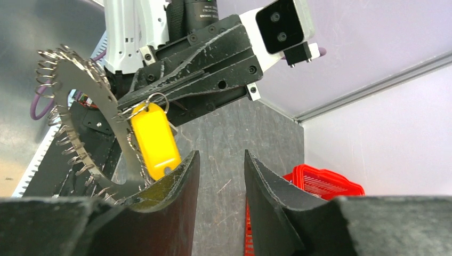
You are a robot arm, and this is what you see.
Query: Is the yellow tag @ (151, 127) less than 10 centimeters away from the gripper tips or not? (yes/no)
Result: Yes
